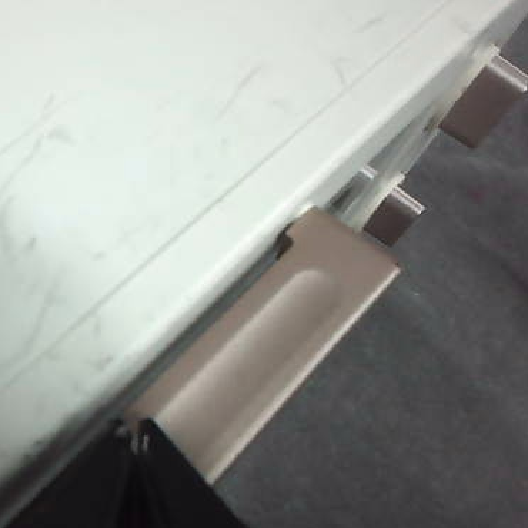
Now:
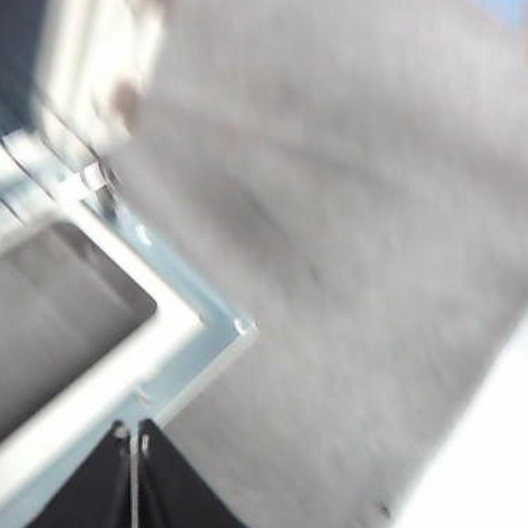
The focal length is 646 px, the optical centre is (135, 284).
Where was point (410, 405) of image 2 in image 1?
out of view
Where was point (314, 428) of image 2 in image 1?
out of view
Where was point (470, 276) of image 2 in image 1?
out of view
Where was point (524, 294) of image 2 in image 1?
out of view
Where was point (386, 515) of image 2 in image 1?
out of view
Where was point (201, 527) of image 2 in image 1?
on the gripper
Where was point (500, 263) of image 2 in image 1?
out of view
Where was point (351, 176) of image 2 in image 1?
out of view
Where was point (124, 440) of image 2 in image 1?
on the gripper
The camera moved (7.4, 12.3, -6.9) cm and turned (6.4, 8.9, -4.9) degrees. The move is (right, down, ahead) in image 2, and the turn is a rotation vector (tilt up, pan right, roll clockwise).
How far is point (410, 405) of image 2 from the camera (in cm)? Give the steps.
Match in image 1: out of view, so can't triangulate
Depth by eye ≈ 41.5 cm
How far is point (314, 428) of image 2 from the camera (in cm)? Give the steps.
Match in image 1: out of view, so can't triangulate
Depth by eye ≈ 38.8 cm
